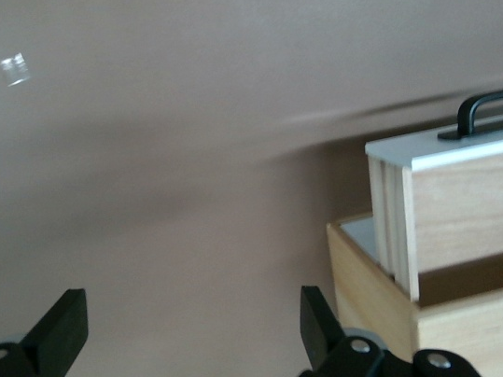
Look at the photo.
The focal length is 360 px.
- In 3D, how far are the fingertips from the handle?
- 0.303 m
